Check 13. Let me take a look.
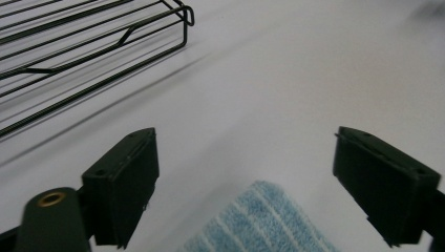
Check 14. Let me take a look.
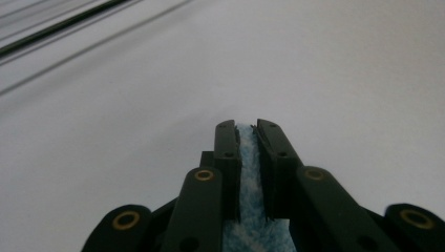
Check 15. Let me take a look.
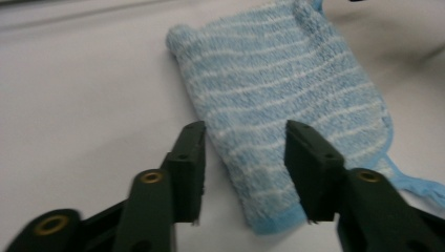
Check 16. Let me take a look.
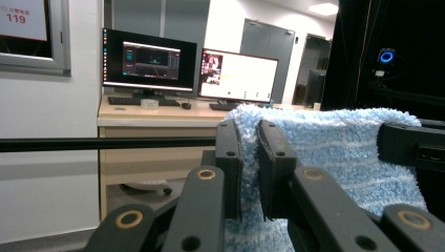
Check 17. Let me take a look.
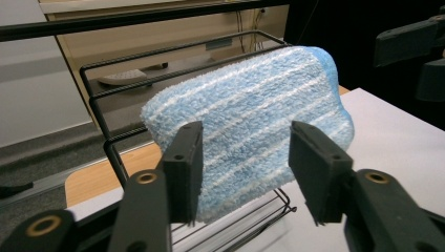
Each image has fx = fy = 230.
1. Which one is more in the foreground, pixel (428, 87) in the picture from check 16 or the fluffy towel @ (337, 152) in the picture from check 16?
fluffy towel @ (337, 152) in the picture from check 16
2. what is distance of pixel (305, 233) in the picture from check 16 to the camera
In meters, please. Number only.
0.07
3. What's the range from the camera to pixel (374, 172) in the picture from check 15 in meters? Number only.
0.07
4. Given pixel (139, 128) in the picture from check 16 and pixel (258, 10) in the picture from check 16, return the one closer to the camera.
pixel (139, 128) in the picture from check 16
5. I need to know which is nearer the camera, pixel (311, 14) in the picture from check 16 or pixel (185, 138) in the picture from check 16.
pixel (185, 138) in the picture from check 16
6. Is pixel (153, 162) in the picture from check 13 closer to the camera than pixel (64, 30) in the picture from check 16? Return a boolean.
true
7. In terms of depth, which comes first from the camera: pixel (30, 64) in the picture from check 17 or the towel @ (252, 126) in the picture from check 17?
towel @ (252, 126) in the picture from check 17
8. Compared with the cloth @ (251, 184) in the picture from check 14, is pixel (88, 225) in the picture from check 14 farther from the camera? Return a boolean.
true
